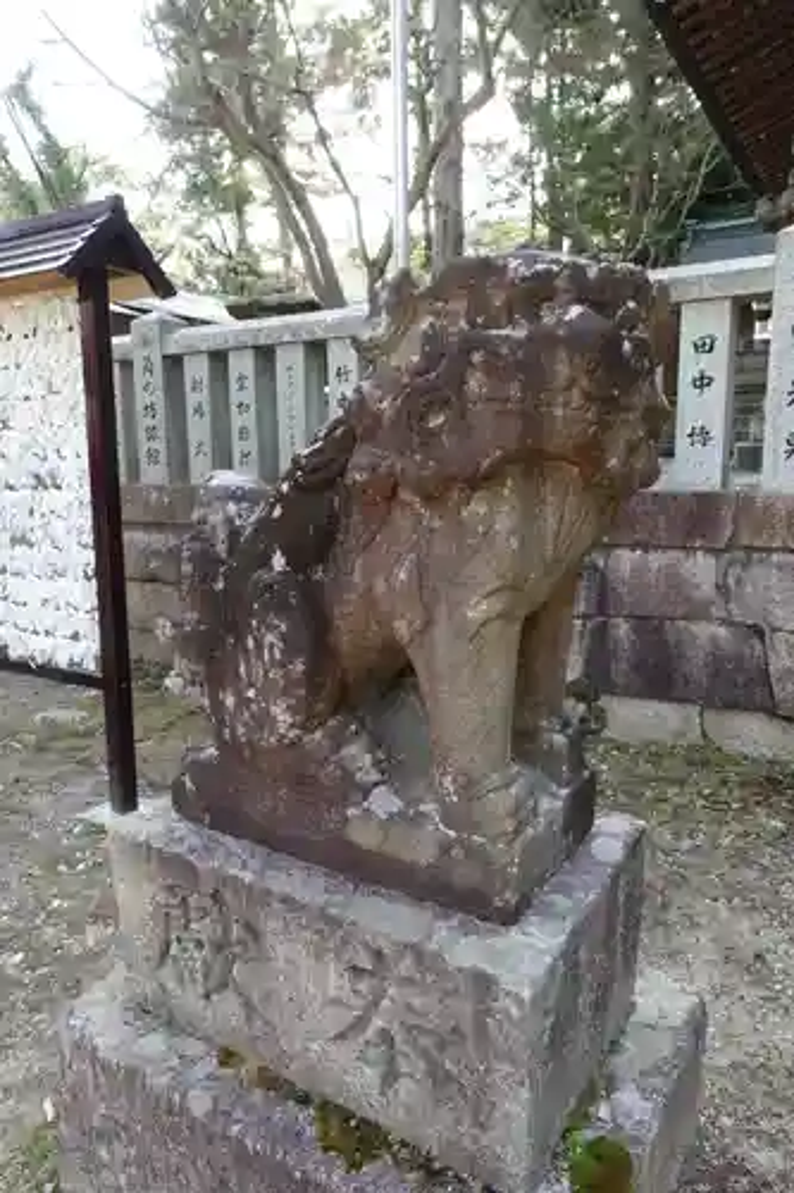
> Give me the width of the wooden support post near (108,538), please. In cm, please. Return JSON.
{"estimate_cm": 8.0}
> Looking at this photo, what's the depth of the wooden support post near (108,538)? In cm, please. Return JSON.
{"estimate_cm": 335.6}
